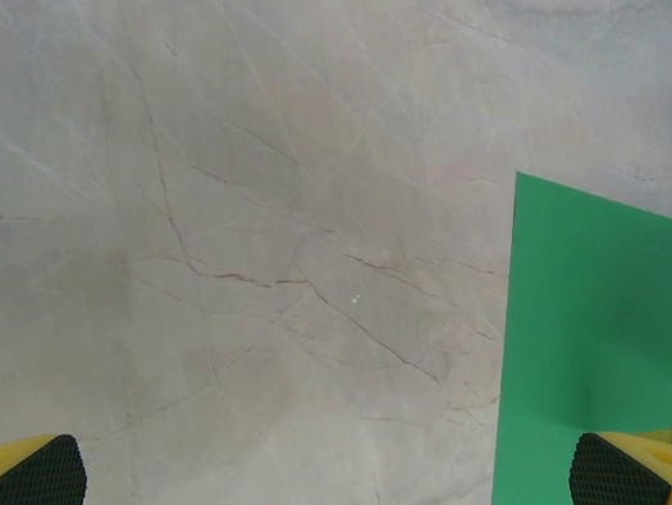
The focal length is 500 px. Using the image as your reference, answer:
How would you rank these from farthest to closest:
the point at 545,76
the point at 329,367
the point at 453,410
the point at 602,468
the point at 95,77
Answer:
the point at 545,76 > the point at 453,410 > the point at 329,367 > the point at 95,77 > the point at 602,468

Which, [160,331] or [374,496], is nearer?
[160,331]

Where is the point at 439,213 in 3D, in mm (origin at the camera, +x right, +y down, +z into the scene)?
(36, -14, 179)

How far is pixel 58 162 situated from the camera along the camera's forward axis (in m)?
0.124

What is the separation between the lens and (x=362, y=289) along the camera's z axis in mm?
162

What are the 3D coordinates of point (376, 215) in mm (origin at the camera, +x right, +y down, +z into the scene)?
(13, -12, 166)

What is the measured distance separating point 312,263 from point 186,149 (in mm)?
50

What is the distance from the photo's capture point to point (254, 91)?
5.88 inches

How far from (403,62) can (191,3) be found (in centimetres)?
7.2

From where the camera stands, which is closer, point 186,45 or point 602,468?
point 602,468

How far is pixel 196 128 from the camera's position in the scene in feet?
0.462

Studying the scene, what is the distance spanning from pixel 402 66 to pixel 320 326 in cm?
9.3

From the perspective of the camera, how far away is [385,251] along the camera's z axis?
16.7 centimetres

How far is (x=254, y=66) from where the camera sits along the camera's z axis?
0.492 feet

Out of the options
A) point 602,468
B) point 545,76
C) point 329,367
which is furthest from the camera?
point 545,76

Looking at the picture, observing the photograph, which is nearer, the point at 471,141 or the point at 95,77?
the point at 95,77

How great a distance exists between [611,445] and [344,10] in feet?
0.475

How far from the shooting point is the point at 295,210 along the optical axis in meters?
0.153

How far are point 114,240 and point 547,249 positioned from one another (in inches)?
6.28

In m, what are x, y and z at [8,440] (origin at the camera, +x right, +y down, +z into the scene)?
(-0.078, 0.045, 0.115)

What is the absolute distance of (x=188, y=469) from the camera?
0.437 feet

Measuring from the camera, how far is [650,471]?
7.2 centimetres

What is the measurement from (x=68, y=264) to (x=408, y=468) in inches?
4.82
